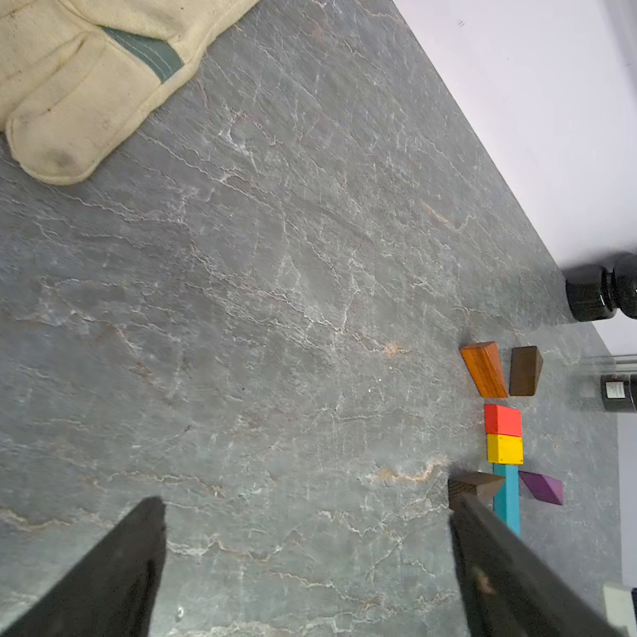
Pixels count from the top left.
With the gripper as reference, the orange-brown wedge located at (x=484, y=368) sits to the right.
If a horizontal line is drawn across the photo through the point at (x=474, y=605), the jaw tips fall above it.
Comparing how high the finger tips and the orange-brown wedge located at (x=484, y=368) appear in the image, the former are lower.
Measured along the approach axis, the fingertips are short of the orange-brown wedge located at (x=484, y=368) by 10 inches.
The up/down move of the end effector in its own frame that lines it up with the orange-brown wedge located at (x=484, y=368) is 5 inches down.
